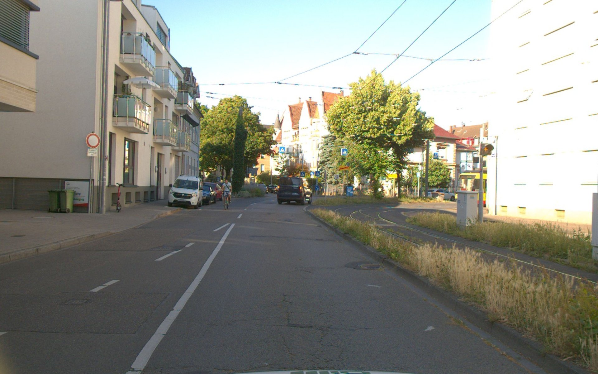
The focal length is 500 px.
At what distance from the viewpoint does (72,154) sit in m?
21.2

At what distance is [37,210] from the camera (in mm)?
21549

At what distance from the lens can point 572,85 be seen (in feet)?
79.7

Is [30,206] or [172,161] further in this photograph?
[172,161]

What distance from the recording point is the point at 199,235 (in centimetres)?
1481

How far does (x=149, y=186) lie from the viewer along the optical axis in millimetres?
30913

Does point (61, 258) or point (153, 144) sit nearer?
point (61, 258)

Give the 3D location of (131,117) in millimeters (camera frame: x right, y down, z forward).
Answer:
(-8073, -2986, 23611)

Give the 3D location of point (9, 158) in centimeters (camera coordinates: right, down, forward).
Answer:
(-1304, -109, 2230)

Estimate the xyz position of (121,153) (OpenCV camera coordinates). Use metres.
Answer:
(-9.03, -1.46, 24.86)

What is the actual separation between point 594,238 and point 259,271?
7189mm

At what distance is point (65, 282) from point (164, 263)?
7.31 ft

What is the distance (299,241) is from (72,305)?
26.4ft

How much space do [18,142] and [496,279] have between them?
2205 centimetres

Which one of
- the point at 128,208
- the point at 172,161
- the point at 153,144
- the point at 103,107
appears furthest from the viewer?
the point at 172,161

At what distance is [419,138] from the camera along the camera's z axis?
51.8m

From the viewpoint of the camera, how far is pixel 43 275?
841 centimetres

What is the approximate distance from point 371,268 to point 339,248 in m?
2.87

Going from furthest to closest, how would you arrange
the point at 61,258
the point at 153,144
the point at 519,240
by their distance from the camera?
the point at 153,144 → the point at 519,240 → the point at 61,258

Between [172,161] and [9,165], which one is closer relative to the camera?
[9,165]

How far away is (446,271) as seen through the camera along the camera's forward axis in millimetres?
7455

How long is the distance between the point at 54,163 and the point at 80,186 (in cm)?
169

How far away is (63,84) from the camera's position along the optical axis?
847 inches
